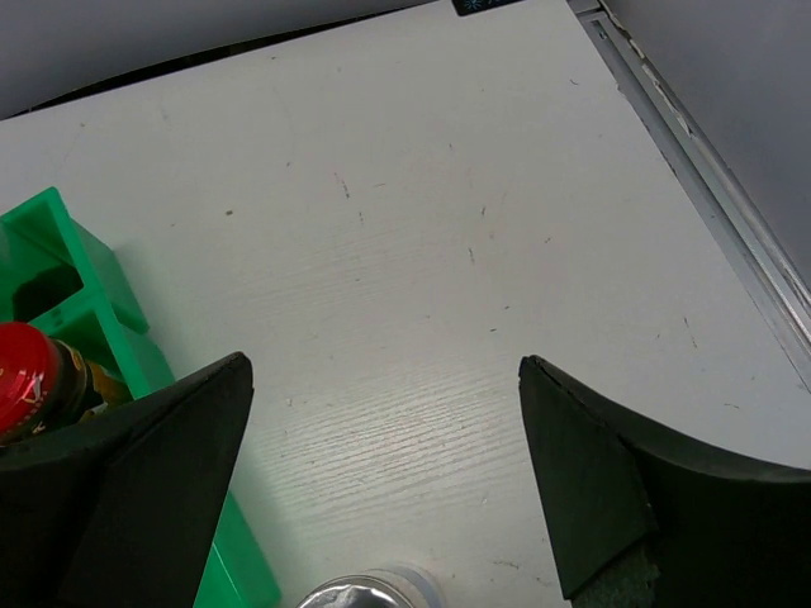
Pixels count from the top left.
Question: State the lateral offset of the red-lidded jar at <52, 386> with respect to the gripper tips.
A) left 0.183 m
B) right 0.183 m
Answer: A

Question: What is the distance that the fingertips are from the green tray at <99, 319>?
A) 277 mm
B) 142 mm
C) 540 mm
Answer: A

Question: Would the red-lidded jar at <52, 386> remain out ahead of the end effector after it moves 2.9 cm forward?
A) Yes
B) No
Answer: A

